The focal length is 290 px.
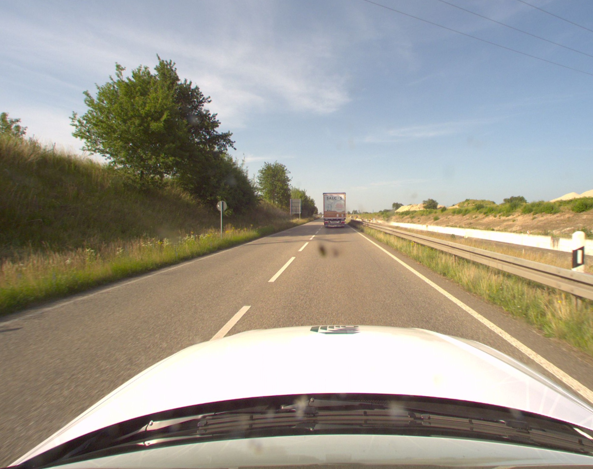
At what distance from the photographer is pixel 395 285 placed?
6.25 m

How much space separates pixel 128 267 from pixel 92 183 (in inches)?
444

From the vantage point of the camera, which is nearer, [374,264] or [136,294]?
[136,294]

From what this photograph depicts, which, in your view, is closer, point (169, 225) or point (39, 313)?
point (39, 313)

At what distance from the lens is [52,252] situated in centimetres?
1058

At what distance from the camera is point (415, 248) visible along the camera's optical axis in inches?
399

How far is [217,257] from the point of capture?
12033 mm

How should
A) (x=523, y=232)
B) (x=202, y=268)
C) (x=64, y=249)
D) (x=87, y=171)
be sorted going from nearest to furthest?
(x=202, y=268), (x=64, y=249), (x=87, y=171), (x=523, y=232)

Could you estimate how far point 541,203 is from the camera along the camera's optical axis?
6366 centimetres

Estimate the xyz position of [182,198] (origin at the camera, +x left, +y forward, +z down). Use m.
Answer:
(8.91, 24.70, -2.90)

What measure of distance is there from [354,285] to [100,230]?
11753 mm

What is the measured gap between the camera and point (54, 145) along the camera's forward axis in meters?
16.1

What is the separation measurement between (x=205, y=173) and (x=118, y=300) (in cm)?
2502

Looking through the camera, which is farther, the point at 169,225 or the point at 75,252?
the point at 169,225

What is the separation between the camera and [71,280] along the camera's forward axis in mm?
7124

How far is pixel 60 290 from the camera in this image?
22.2ft

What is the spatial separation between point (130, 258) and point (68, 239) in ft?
11.9

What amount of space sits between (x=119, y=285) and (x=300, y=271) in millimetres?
4332

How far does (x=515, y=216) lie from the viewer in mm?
67155

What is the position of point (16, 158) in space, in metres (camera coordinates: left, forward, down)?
(11.46, 13.49, -3.17)

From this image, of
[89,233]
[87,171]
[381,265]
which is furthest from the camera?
[87,171]

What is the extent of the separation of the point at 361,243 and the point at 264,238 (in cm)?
869

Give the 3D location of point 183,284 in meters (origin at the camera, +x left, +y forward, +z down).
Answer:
(2.58, 7.37, 1.12)
